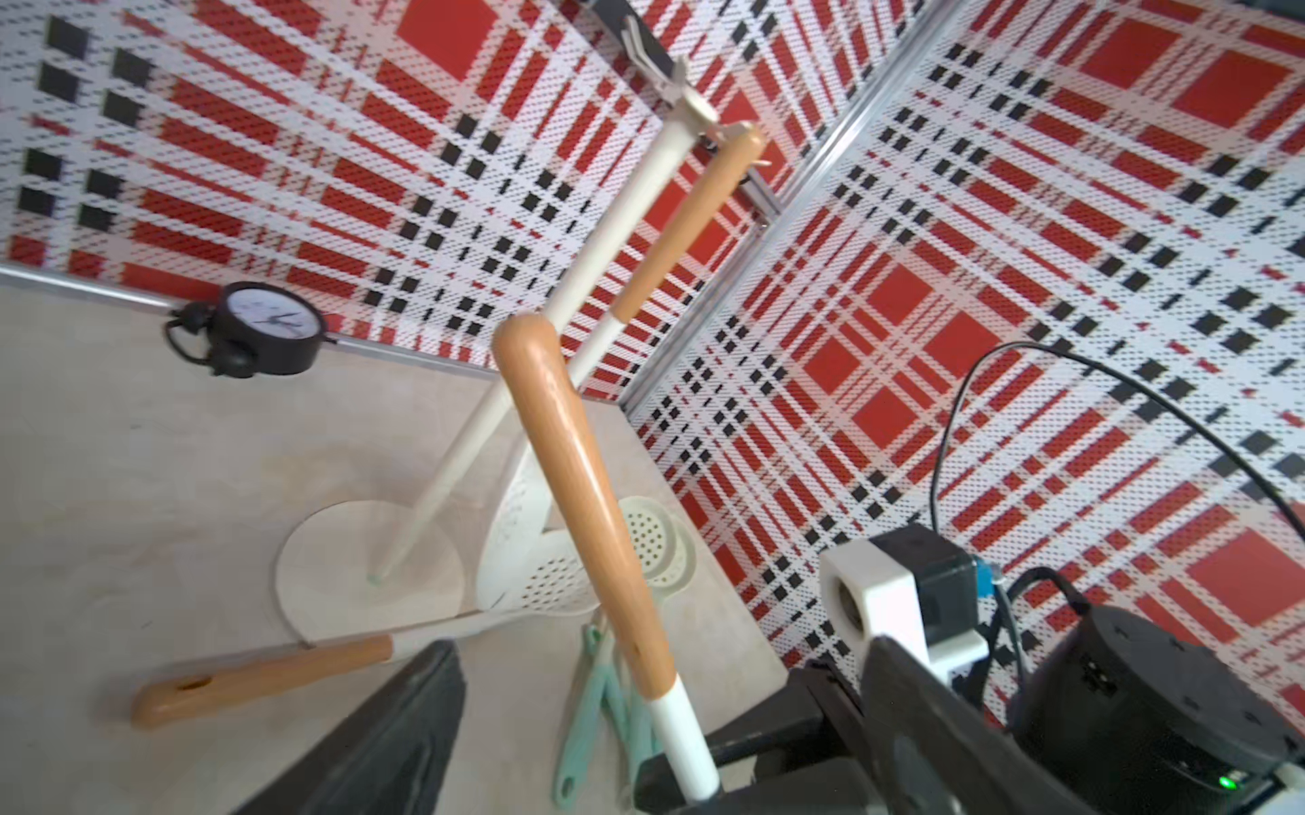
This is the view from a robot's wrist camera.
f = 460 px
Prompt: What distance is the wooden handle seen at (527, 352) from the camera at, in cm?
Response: 12.9 centimeters.

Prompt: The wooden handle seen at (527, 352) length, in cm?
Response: About 12.2 centimeters, I think.

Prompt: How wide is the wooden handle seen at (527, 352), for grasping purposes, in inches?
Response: I'd say 0.6 inches.

